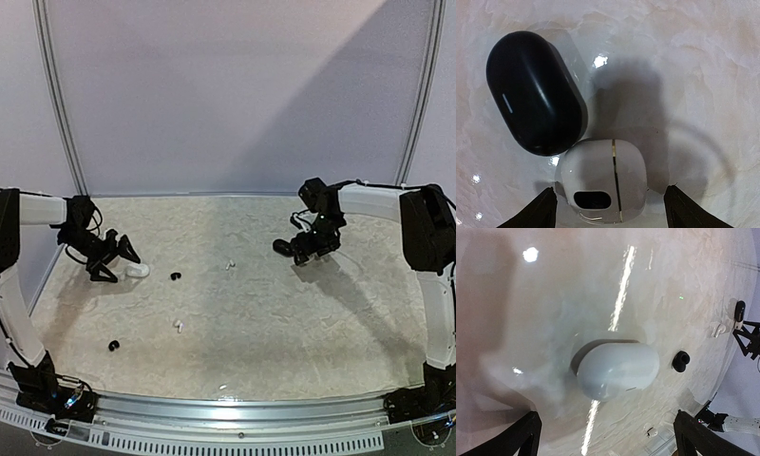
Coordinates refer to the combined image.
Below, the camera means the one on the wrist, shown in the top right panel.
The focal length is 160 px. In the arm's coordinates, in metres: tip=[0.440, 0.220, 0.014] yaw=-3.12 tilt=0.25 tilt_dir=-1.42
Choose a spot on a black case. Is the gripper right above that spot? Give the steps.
Black case: at (535, 93)
Where the gripper would land: (610, 196)
Gap right in the image ~ -0.031 m
Gap up in the image ~ 0.067 m
Image right, in the arm's axes = (cos(yaw), sin(yaw)) = (cos(-3.12), sin(-3.12)) = (-1.000, -0.022)
Image up, in the arm's axes = (-sin(yaw), cos(yaw)) = (0.022, -1.000)
Move = gap right * image right + gap up * image up = -0.031 * (-1.000, -0.022) + 0.067 * (0.022, -1.000) = (0.032, -0.066) m
Target = tip + move = (0.440, 0.220) + (0.032, -0.066) = (0.472, 0.154) m
Distance to move = sqrt(0.032**2 + (-0.066)**2) = 0.073 m
Lined up (within 0.02 m)? 0.073 >= 0.02, so no
